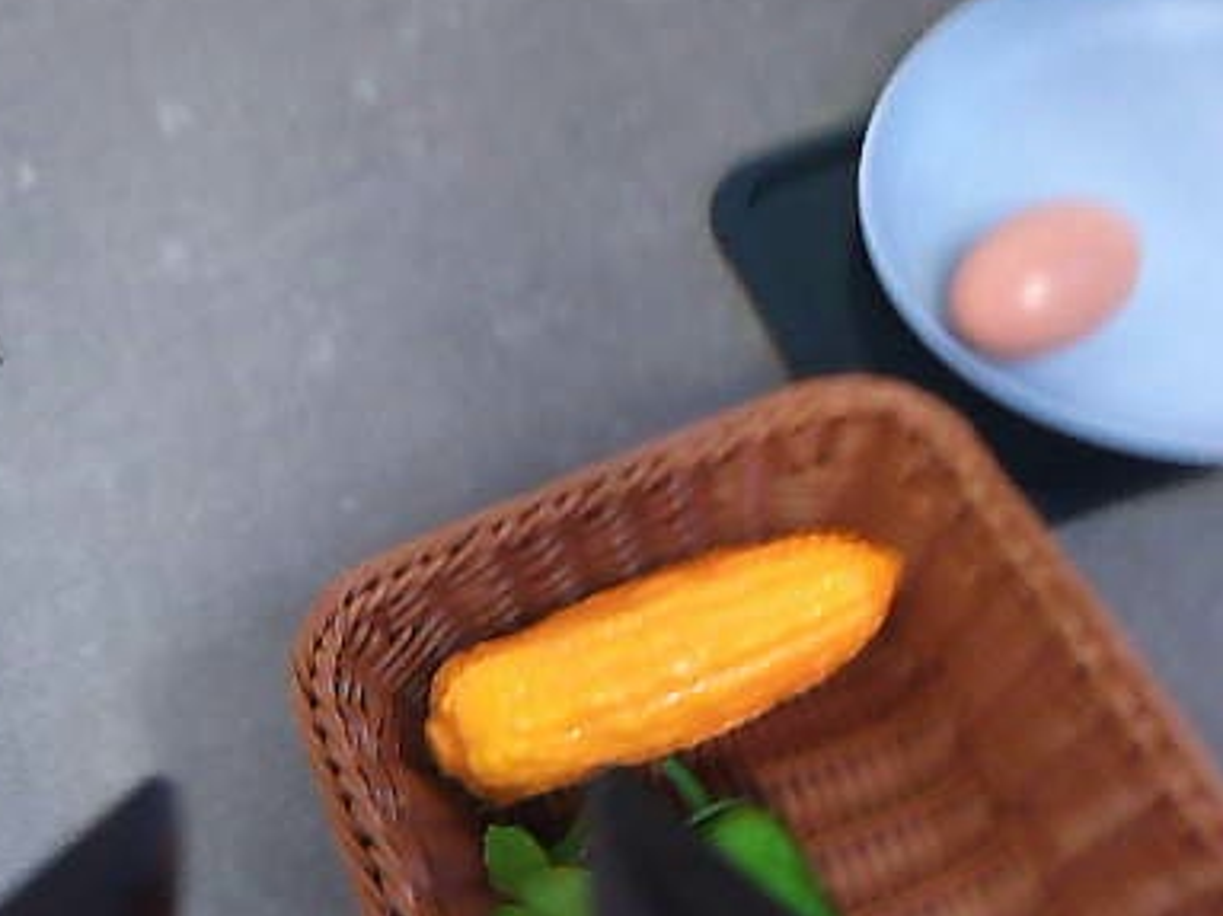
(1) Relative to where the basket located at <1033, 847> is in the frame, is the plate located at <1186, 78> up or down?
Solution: up
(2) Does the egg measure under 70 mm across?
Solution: yes
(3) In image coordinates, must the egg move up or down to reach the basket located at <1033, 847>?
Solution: down
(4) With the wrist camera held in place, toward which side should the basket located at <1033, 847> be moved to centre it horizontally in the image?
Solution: left
